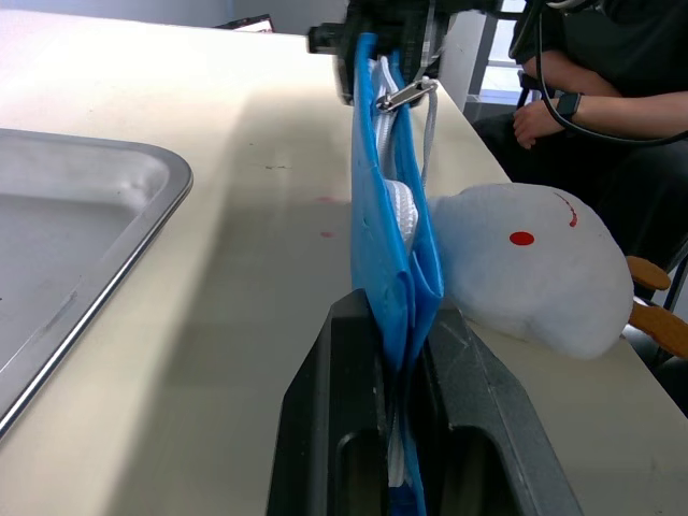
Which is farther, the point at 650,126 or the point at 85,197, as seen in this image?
the point at 650,126

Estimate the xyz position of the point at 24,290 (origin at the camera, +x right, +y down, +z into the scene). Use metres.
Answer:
(-0.136, 0.014, 0.177)

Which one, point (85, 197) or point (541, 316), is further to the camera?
point (85, 197)

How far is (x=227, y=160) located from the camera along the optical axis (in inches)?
11.30

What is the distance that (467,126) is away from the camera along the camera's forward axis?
361 mm

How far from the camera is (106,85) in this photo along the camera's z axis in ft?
1.32

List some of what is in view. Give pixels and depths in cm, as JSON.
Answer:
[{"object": "person", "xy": [602, 86], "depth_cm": 85.1}]

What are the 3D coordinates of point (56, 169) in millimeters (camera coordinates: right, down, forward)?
(-158, -49, 229)

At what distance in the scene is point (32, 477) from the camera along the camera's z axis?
120 millimetres

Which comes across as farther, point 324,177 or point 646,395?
point 324,177

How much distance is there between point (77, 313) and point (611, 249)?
19.0 centimetres

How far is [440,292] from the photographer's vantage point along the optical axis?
68mm

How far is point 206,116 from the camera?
13.76 inches

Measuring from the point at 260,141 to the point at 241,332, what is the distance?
0.19 m

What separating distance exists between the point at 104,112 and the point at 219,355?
28.9 cm

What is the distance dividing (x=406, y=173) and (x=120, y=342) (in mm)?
126

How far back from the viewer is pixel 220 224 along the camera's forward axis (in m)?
0.23

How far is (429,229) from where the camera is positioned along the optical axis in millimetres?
81
